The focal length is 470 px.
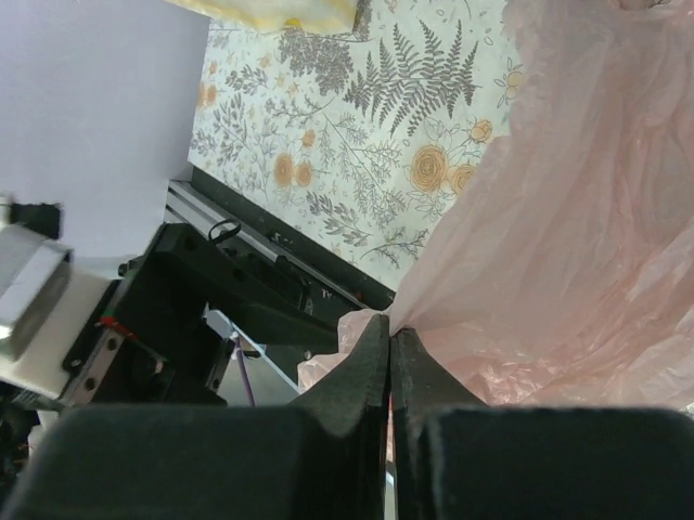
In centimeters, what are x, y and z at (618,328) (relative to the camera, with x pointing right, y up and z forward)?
(14.9, -3.8, 24.2)

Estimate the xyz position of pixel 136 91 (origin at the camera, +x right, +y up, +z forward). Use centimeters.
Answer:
(-30.6, 24.7, 71.8)

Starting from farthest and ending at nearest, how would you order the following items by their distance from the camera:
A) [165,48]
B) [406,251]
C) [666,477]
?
[165,48], [406,251], [666,477]

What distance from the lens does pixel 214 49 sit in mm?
682

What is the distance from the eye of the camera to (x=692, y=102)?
0.24 m

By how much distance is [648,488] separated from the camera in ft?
0.09

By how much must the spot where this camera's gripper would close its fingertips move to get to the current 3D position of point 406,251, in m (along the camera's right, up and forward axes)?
(0.039, 0.027, 0.267)

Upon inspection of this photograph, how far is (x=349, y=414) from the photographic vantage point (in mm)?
71

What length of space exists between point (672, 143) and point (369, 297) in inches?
11.15

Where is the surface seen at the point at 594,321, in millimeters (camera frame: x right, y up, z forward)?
(135, -33, 242)

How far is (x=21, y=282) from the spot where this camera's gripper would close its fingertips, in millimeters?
143

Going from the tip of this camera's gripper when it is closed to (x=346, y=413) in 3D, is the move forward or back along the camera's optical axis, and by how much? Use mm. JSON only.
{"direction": "back", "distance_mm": 76}

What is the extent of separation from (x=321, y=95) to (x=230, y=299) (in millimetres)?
308

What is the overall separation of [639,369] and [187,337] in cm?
25.0

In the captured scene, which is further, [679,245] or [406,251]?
[406,251]

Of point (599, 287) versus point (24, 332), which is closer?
point (24, 332)

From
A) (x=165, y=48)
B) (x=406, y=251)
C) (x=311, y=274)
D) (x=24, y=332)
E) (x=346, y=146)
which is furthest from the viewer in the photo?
(x=165, y=48)

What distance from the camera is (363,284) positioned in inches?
18.09

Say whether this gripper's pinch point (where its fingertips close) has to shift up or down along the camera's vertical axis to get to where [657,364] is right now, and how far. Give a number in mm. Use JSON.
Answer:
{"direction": "down", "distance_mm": 37}

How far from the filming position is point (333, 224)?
1.604 ft

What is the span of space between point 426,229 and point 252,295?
0.18 m

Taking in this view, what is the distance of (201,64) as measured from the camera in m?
0.75

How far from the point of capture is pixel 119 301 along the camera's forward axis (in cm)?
23.2

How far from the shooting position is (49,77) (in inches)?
25.60

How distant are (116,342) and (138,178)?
59.9cm

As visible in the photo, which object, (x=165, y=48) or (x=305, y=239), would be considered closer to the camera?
(x=305, y=239)

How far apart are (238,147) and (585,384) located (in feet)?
1.71
